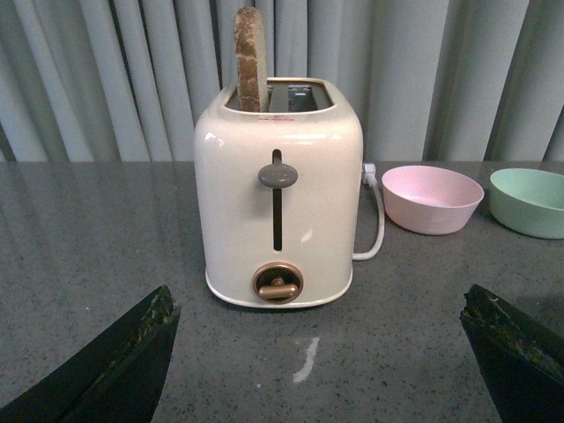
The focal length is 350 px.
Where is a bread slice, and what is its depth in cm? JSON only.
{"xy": [249, 24], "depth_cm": 27.6}
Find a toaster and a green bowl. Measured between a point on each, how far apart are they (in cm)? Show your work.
Toaster: pixel (278, 171), depth ≈ 21.0 cm
Green bowl: pixel (527, 204), depth ≈ 38.7 cm
Offset in the image plane ≈ 27.5 cm
Depth offset = 38.7 - 21.0 = 17.7 cm
Distance = √(offset in the image plane² + depth offset²) = √(27.5² + 17.7²) = 32.7 cm
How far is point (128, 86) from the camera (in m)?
0.55
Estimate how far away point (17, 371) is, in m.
0.25
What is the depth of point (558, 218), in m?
0.38
